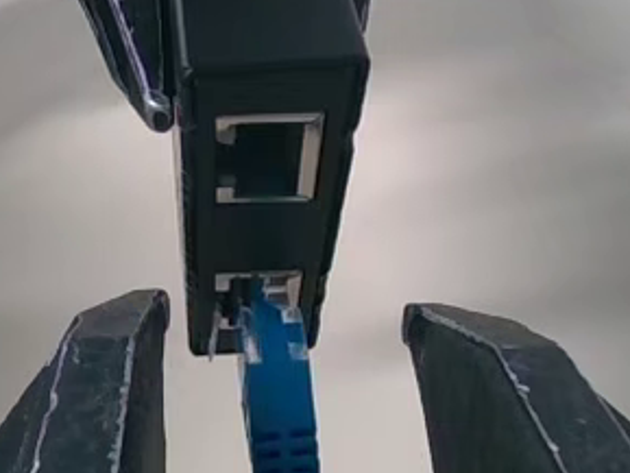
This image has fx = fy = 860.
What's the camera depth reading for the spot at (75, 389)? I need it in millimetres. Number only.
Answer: 70
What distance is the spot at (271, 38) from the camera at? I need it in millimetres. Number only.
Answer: 93
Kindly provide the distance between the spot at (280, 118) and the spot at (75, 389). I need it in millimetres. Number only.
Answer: 40
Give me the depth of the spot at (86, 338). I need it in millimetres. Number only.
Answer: 77
